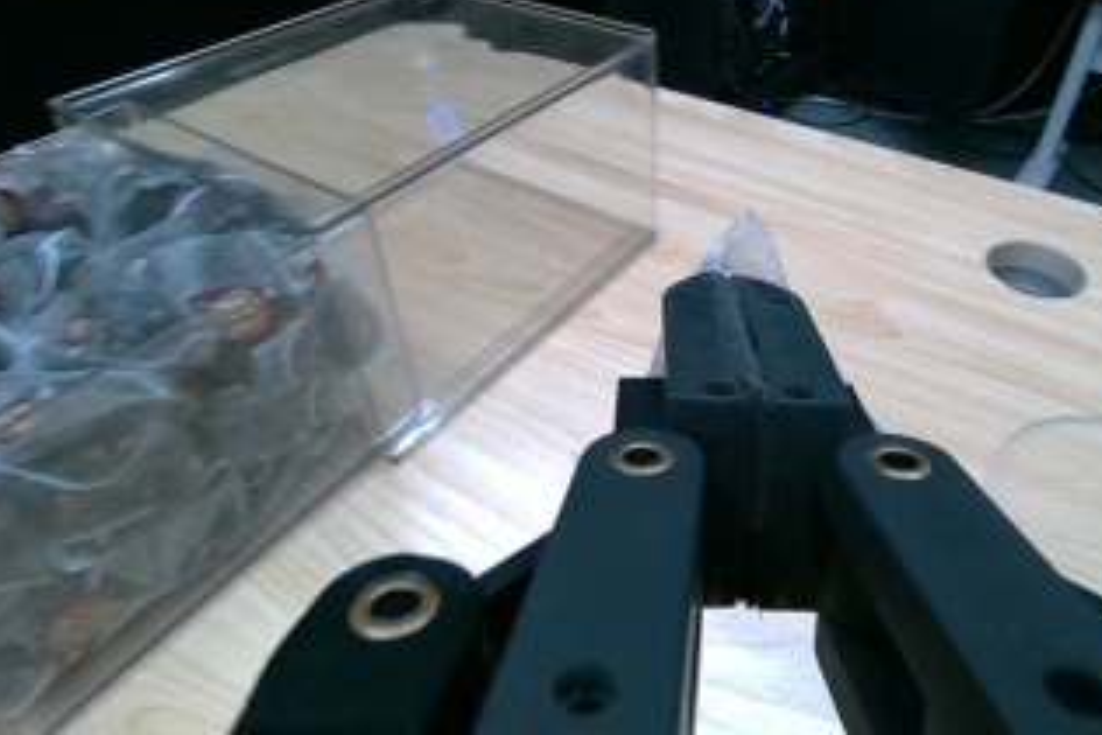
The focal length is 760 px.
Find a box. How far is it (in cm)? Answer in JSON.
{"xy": [246, 271], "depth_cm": 23.4}
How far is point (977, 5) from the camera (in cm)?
147.8
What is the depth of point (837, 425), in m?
0.082
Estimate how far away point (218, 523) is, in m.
0.242
